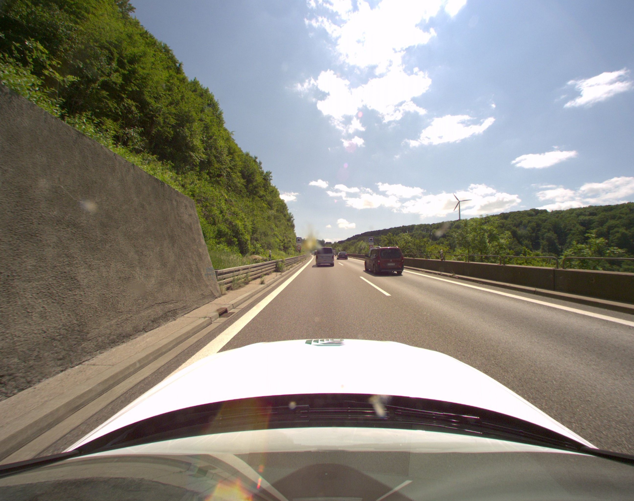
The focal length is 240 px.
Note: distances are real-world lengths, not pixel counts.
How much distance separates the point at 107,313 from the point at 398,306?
19.8 ft

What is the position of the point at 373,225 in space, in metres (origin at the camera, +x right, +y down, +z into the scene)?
(8.50, -3.78, 38.58)

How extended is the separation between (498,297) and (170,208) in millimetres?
9900

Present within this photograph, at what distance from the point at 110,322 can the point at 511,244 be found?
2360 centimetres

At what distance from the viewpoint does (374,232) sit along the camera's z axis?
127 ft

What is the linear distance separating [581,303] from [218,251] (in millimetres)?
13985

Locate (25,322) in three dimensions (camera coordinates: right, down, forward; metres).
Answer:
(-3.29, 0.80, 2.64)

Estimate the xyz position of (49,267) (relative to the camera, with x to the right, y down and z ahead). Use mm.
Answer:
(-3459, 230, 3018)

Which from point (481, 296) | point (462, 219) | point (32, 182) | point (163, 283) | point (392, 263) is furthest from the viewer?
point (462, 219)

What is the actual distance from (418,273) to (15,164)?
54.0 ft

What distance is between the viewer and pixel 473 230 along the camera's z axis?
21308 mm

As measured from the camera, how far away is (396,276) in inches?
547

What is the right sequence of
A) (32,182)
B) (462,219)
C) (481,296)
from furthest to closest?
(462,219) → (481,296) → (32,182)

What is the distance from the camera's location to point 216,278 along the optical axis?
7.36m

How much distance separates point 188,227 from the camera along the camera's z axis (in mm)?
6593

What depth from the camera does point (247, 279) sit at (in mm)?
10134

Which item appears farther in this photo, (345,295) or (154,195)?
(345,295)

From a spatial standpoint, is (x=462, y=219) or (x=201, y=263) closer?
(x=201, y=263)

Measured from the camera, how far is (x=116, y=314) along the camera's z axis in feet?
12.3

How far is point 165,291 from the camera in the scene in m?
4.99

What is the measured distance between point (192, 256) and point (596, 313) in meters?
10.2

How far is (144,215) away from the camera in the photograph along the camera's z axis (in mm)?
4988

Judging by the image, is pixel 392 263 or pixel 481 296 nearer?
pixel 481 296
